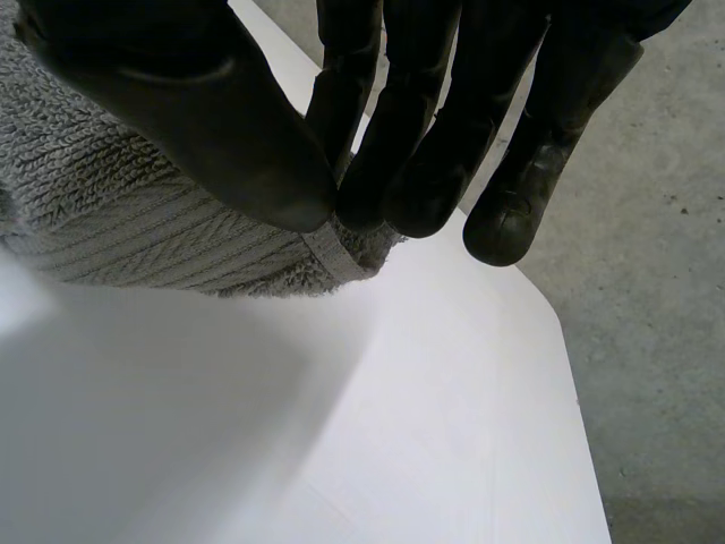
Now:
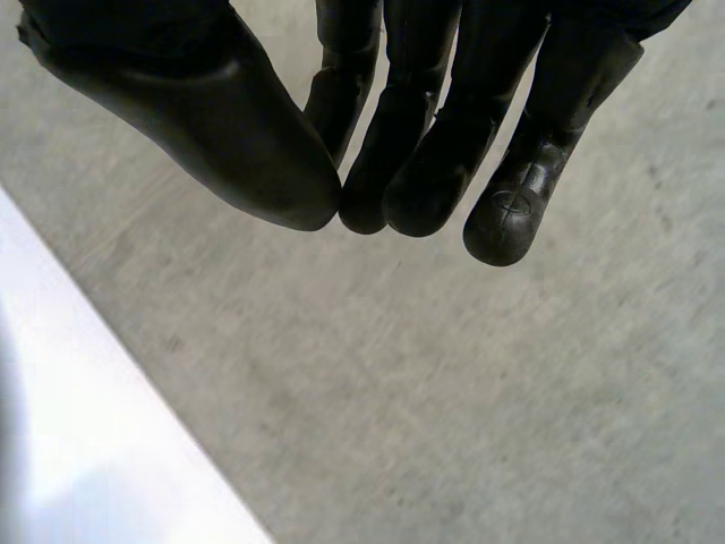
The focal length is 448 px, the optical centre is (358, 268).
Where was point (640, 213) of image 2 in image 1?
out of view
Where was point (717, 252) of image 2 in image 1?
out of view
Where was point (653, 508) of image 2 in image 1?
out of view
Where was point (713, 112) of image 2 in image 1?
out of view
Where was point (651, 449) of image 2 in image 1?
out of view
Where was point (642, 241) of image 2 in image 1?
out of view
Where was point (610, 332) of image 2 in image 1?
out of view
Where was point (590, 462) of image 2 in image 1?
out of view
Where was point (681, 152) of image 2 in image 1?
out of view
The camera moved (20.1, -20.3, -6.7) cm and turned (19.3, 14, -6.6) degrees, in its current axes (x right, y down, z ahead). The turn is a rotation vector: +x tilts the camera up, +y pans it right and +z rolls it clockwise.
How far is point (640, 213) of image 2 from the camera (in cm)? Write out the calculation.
Match in image 1: out of view, so can't triangulate
Depth by eye ~ 67.6 cm
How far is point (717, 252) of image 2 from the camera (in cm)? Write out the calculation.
Match in image 1: out of view, so can't triangulate
Depth by eye ~ 66.7 cm
